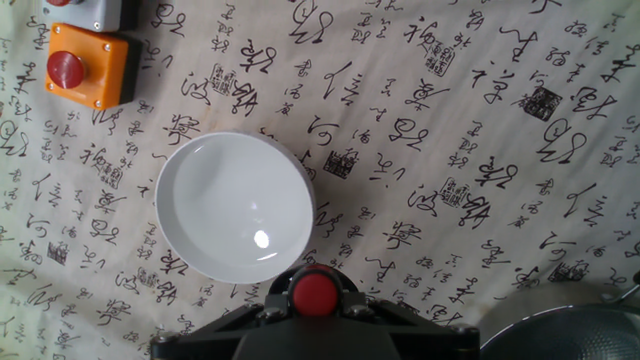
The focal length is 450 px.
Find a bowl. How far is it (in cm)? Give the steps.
Location: (237, 208)
Opposite edges: (235, 132), (235, 283)
Span in pixels = 283 − 132 = 151 px
True span ≈ 17.8 cm
Distance = focal length × true span / span in pixels = 450 × 17.8 / 151 = 53.0 cm
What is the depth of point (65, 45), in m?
0.49
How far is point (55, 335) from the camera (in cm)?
70.1
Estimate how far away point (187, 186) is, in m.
0.54
